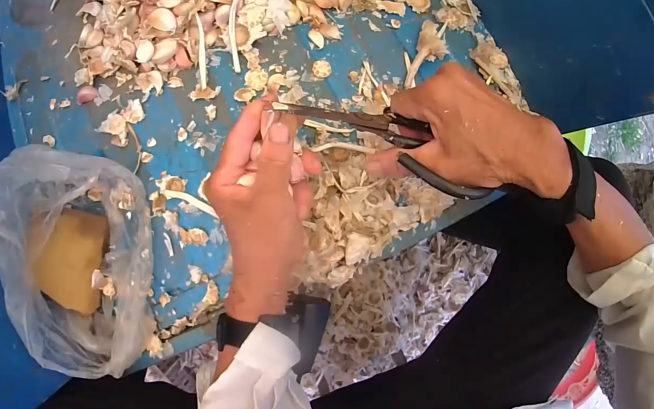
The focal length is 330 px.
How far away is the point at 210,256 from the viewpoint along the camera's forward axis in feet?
0.992

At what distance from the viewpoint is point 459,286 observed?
0.612 m

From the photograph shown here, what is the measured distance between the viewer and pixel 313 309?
0.273 metres

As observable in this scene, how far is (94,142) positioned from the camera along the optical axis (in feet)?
0.946

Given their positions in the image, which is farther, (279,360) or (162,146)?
(162,146)

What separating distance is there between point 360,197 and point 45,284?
0.323 meters

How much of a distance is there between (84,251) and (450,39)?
1.505ft

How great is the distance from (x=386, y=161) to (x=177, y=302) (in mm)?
237

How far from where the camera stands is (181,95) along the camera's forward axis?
30.1cm

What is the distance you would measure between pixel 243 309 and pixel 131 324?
127mm

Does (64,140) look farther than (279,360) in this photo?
Yes

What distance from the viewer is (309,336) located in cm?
27.3

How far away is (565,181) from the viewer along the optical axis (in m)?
0.181

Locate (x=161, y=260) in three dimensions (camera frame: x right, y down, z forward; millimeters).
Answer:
(-164, 54, 293)

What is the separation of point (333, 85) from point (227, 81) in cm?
10.7

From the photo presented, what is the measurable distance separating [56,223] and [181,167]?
0.474 ft

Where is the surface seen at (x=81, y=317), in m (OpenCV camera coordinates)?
(-0.249, 0.113, 0.252)

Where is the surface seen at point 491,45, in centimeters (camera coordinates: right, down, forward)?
(20.8, -19.7, 33.5)

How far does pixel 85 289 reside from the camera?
25.0 centimetres

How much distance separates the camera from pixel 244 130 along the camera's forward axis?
22.5 centimetres

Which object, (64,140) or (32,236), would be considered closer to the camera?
(32,236)
